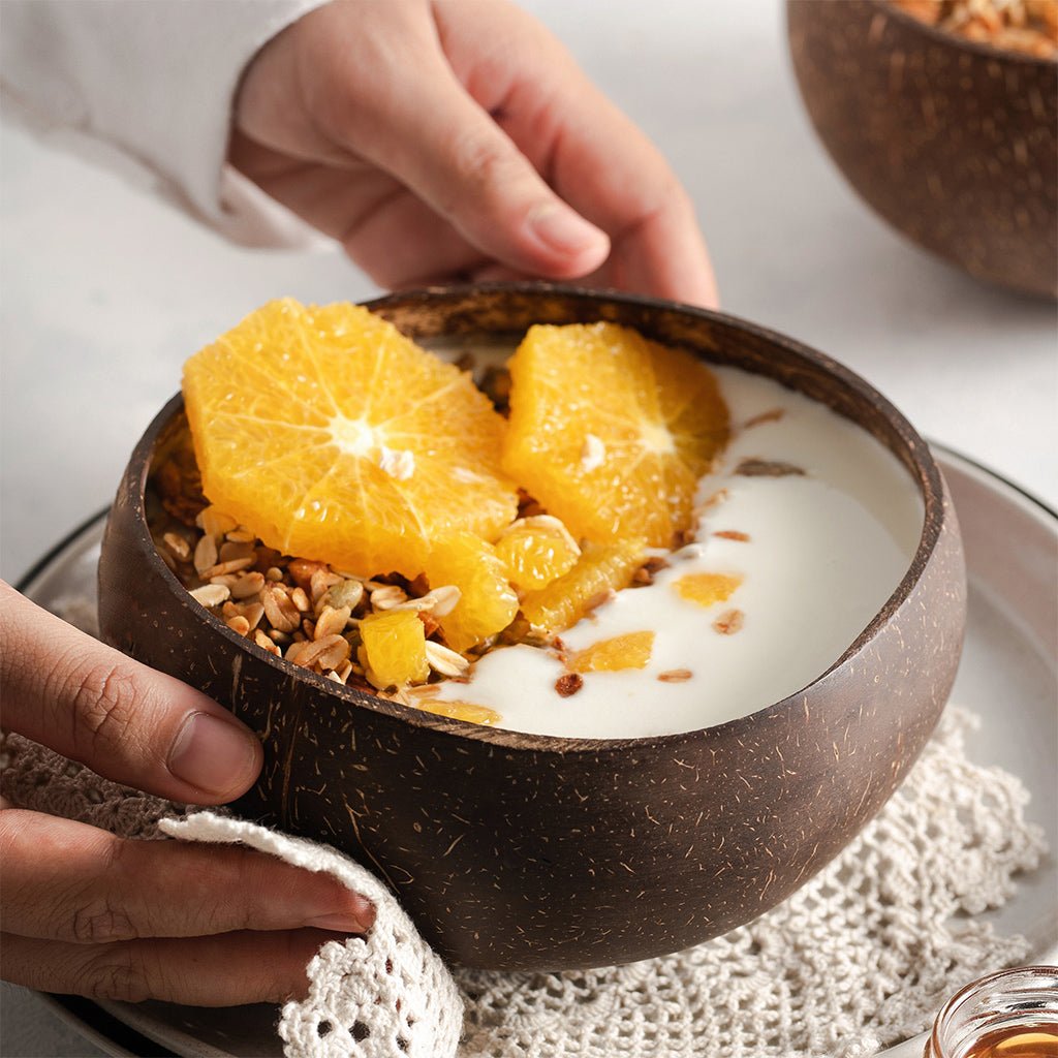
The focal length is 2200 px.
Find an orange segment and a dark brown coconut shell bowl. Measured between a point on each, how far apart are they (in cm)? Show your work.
Orange segment: pixel (345, 438), depth ≈ 38.6 cm
Dark brown coconut shell bowl: pixel (576, 800), depth ≈ 32.6 cm
Gap in the image plane ≈ 6.9 cm
Depth gap = 38.6 − 32.6 = 6.0 cm
Distance = √(gap in the image plane² + depth gap²) = √(6.9² + 6.0²) = 9.1 cm
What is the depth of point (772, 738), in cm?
33.1
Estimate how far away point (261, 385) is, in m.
0.388
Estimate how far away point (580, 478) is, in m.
0.391
